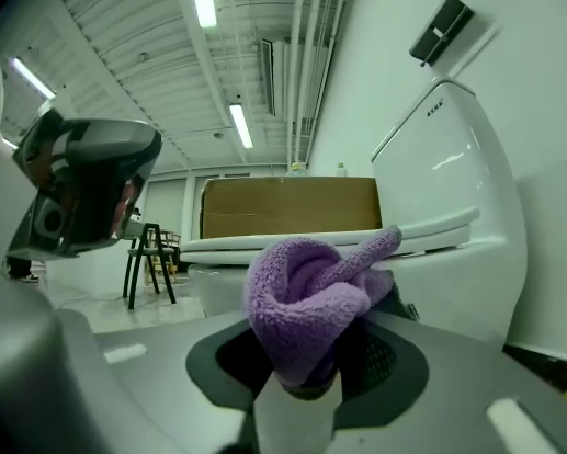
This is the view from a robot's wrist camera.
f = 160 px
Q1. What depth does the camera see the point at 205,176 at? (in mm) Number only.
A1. 4470

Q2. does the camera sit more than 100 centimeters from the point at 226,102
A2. Yes

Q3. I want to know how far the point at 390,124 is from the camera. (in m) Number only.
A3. 0.668

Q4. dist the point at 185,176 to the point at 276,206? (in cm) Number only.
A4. 498.9

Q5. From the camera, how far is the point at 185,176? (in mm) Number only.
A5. 4415

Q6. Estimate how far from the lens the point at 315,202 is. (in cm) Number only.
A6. 53.0

